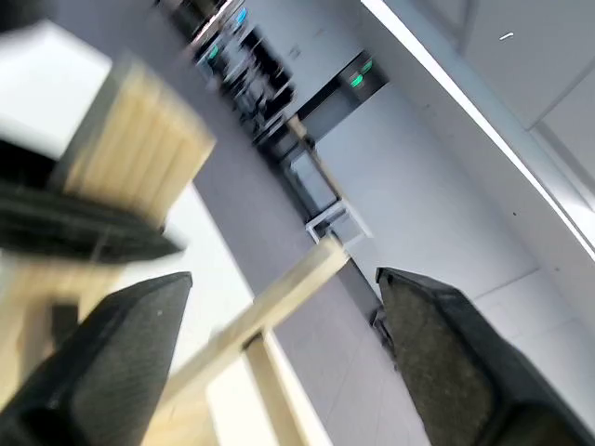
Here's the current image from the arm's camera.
Point (429, 373) is how far from point (120, 406)?
[A] 7 cm [B] 15 cm
A
Say the depth of point (93, 309).
[A] 2 cm [B] 4 cm [C] 7 cm
C
So how far away from us is point (426, 408) in this picture?
[A] 7 cm [B] 3 cm [C] 4 cm
A
Depth reading at point (22, 410)?
[A] 9 cm [B] 13 cm [C] 4 cm [D] 6 cm
C
If you measured straight from point (154, 373) to point (22, 410) with a ruler, what would you get?
[A] 2 cm [B] 1 cm [C] 6 cm [D] 4 cm
D
